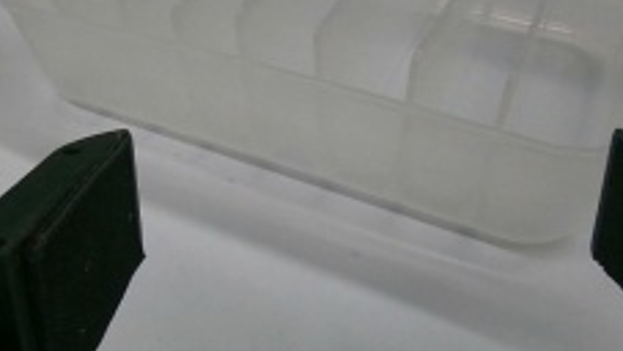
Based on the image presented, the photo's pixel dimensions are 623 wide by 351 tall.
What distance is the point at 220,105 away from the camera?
199mm

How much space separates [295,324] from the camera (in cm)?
17.8

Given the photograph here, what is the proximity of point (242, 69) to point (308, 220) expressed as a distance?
0.057m

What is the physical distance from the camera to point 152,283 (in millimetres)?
189

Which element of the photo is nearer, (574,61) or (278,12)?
(278,12)

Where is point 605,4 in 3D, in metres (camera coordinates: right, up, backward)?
(0.124, 0.073, -0.247)

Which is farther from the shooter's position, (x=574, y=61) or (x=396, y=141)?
(x=574, y=61)

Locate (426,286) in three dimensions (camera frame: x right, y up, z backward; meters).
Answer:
(0.035, -0.034, -0.186)

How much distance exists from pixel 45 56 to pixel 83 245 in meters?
0.173

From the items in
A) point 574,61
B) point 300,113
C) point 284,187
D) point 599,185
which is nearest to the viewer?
point 599,185

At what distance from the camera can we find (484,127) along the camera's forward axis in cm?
15.8

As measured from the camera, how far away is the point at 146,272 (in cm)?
19.2

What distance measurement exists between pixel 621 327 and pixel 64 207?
6.36 inches

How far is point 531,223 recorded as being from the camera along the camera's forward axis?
0.178m

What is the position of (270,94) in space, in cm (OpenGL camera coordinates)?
(-1.3, 2.5, -18.3)

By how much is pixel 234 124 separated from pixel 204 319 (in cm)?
6.5

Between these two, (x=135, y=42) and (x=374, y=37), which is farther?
(x=374, y=37)

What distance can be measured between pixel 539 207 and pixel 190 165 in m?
0.122

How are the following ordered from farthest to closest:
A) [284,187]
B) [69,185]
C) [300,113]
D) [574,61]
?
1. [574,61]
2. [284,187]
3. [300,113]
4. [69,185]

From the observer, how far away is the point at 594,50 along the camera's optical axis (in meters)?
0.256

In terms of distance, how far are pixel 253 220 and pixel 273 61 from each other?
54 millimetres

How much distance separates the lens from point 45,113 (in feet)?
0.806

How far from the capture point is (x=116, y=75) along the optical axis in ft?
0.699
